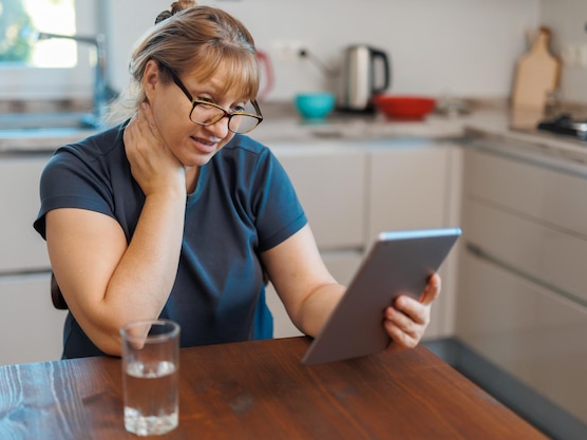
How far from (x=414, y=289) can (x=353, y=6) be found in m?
2.30

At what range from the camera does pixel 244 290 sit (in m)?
1.48

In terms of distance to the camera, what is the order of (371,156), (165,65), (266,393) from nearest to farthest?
(266,393) < (165,65) < (371,156)

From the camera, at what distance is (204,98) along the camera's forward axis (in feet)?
4.40

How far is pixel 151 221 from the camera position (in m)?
1.34

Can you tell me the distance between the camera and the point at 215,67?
1.33 meters

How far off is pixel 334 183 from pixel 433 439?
5.94 feet

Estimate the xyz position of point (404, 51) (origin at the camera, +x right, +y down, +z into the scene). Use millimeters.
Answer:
(444, -674, 3352)

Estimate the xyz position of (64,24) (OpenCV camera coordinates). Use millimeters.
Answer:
(-817, -698, 2998)

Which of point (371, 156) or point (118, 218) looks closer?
point (118, 218)

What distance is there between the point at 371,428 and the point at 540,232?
1656 mm

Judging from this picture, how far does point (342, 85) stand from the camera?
3.25 metres

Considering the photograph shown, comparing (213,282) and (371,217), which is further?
(371,217)

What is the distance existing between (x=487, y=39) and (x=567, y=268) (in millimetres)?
1389

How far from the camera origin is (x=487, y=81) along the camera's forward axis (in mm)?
3485

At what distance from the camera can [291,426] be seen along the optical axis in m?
0.97

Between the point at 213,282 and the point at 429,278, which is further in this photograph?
the point at 213,282

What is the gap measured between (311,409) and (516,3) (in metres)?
2.82

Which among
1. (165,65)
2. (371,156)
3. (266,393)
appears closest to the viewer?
(266,393)

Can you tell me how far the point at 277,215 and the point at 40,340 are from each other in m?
1.35

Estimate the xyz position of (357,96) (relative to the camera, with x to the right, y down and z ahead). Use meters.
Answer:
(0.24, -0.46, 3.15)

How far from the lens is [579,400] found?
2.37 meters

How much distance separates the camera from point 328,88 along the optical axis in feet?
10.8
